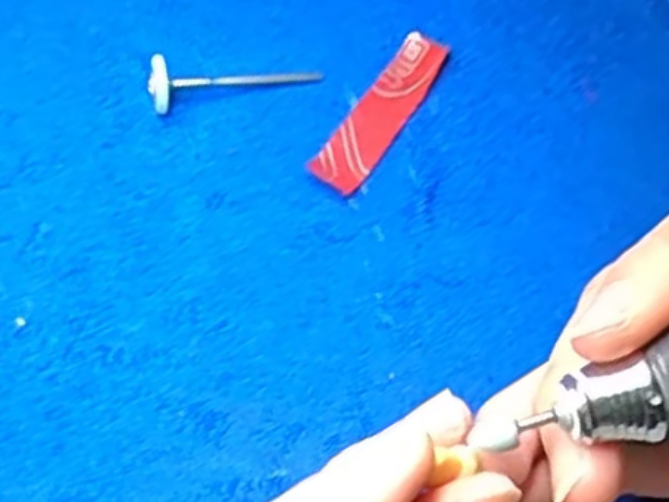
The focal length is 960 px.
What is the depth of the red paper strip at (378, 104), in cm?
26.4
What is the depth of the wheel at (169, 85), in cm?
26.5
